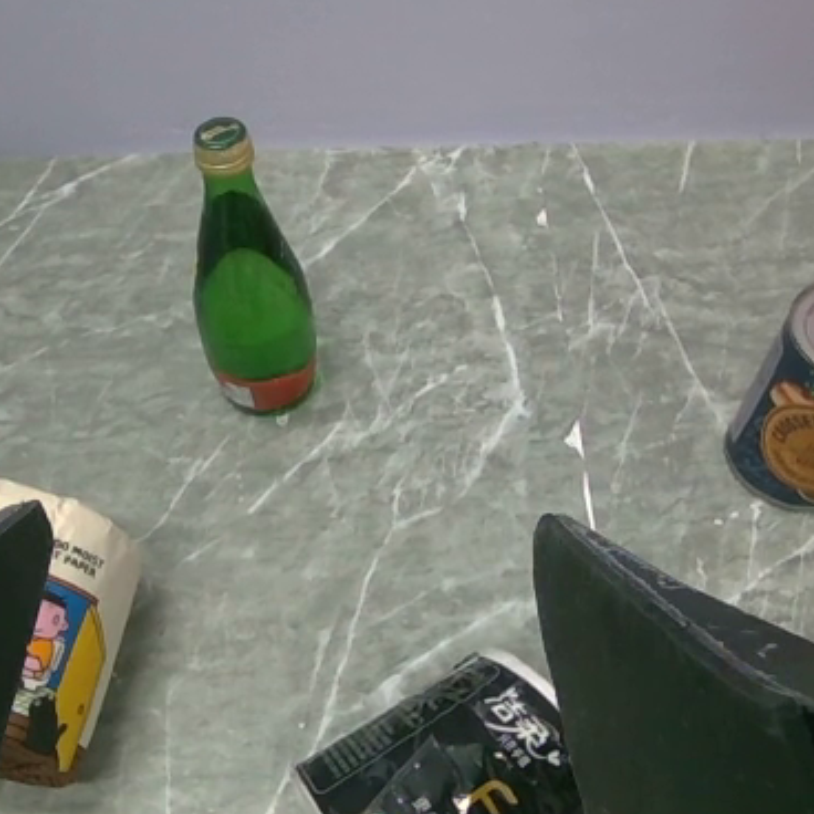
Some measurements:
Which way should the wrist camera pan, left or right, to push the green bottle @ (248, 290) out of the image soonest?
Right
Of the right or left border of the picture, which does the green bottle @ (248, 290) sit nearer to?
Left
